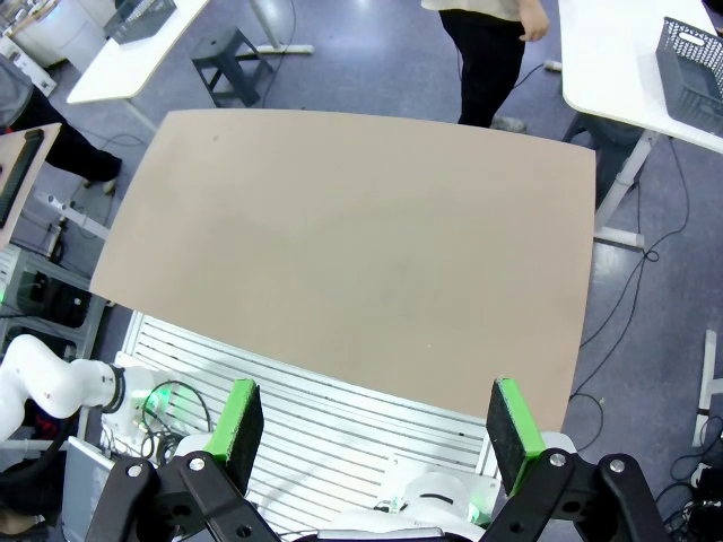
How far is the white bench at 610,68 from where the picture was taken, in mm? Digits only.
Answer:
839
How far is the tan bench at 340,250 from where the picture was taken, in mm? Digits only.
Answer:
833
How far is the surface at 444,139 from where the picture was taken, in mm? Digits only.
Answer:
861
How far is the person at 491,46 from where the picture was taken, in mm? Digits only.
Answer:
1061
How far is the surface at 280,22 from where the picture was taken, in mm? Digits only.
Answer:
2494
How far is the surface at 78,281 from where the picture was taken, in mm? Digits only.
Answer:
1780
